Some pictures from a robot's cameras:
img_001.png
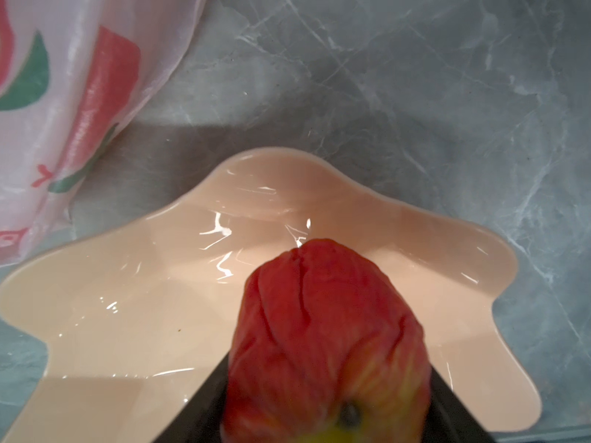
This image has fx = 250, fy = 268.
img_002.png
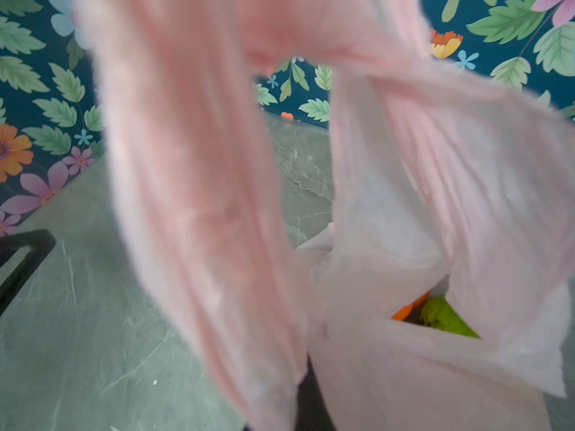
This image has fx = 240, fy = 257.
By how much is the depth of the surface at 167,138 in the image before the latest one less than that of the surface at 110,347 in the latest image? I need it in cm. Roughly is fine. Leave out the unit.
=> 18
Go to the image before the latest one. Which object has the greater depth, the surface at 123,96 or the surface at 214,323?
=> surface at 214,323
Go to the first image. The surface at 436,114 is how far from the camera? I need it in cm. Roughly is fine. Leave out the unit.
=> 14
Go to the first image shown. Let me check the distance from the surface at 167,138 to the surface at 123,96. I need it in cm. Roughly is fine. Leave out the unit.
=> 4
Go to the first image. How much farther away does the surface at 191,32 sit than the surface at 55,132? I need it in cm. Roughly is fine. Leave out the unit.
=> 4
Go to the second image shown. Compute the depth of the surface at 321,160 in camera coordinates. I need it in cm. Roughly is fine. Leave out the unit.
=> 48
